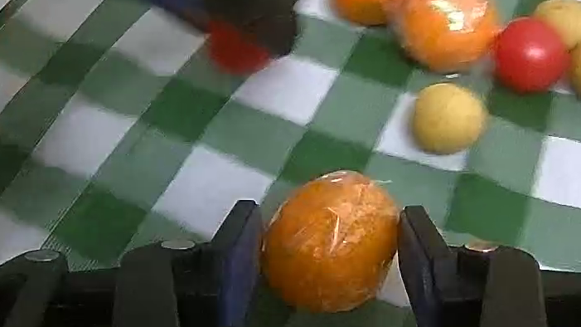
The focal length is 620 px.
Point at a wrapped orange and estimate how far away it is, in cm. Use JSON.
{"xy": [331, 251], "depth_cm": 12.9}
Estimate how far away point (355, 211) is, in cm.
13.5
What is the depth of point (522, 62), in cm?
24.1
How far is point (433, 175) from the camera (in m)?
0.221
